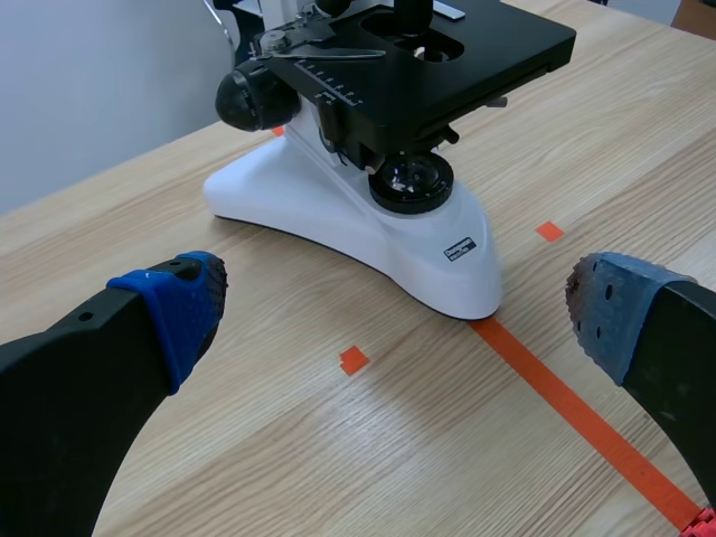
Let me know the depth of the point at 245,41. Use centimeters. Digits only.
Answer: 131.5
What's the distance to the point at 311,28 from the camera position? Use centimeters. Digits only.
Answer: 26.9
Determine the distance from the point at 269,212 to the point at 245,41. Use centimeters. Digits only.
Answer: 115.5
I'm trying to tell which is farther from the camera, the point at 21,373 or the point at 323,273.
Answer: point at 323,273
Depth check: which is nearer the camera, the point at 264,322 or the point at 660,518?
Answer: point at 660,518
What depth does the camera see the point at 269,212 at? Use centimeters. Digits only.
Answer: 39.8
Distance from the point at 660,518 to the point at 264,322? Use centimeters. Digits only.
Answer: 29.8
